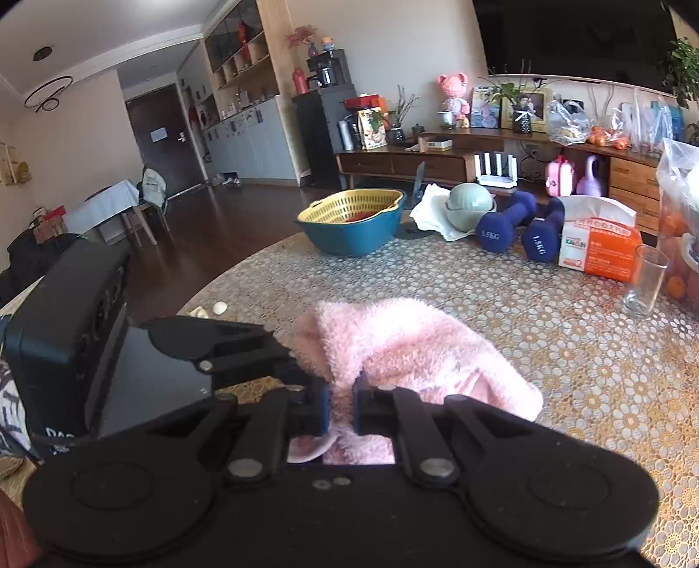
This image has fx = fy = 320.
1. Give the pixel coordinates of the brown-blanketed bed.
This image doesn't seem to have a brown-blanketed bed in it.
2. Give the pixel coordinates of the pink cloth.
(406, 341)
